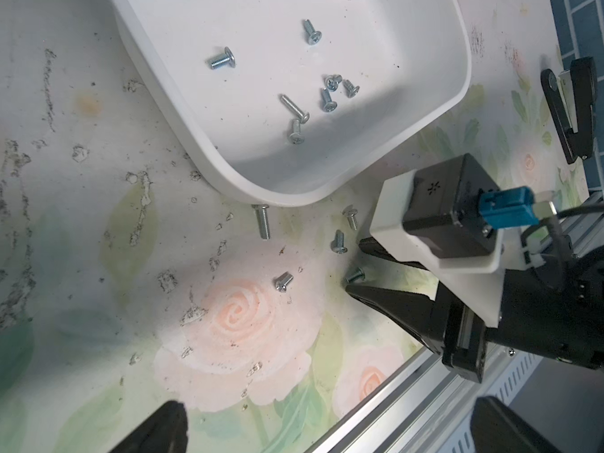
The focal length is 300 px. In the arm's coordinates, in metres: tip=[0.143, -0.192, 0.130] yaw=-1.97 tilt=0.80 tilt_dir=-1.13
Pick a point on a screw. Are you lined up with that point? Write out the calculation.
Screw: pixel (302, 115)
Where the gripper would land if lowered vertically: (226, 330)
Gap right in the image ≈ 0.050 m
Gap up in the image ≈ 0.144 m
Image right, in the arm's axes = (cos(yaw), sin(yaw)) = (cos(-1.97), sin(-1.97)) = (-0.389, -0.921)
Image up, in the arm's axes = (-sin(yaw), cos(yaw)) = (0.921, -0.389)
Move = gap right × image right + gap up × image up = 0.050 × (-0.389, -0.921) + 0.144 × (0.921, -0.389) = (0.113, -0.102) m
Target = tip + move = (0.143, -0.192) + (0.113, -0.102) = (0.256, -0.294) m
Length of the move = √(0.113² + (-0.102)²) = 0.152 m
Lined up (within 0.02 m)? 0.152 ≥ 0.02, so no
